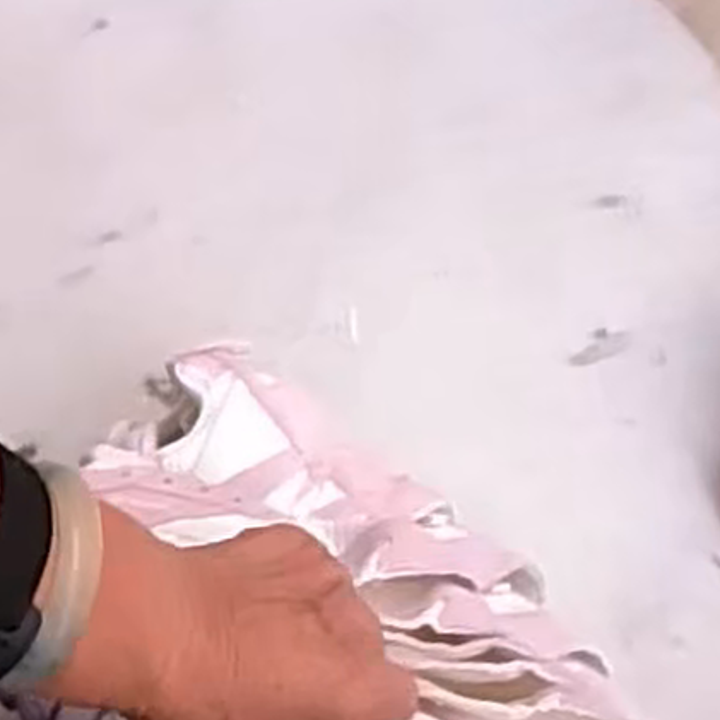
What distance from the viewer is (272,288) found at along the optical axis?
836mm

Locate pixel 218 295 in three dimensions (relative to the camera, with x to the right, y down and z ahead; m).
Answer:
(-0.087, -0.039, 0.832)

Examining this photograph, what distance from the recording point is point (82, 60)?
90.3 centimetres

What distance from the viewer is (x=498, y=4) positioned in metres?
0.918

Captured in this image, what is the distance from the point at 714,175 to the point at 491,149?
0.134 meters

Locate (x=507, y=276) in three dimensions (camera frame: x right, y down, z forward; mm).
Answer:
(87, -49, 848)

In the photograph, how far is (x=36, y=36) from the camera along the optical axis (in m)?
0.908

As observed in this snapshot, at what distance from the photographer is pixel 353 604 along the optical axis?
1.400 ft

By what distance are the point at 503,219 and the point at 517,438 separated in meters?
0.144

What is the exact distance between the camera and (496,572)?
0.645 m

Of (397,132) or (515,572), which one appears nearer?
(515,572)

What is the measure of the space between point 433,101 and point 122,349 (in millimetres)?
256

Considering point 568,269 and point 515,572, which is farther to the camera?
point 568,269

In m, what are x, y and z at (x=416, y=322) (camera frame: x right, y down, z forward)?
(0.033, -0.021, 0.832)

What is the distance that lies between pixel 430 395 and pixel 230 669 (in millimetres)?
429

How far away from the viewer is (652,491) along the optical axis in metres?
0.792

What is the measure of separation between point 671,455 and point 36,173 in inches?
16.62

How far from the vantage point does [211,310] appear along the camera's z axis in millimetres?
827

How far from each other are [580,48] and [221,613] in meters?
0.598

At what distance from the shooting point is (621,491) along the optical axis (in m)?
0.791
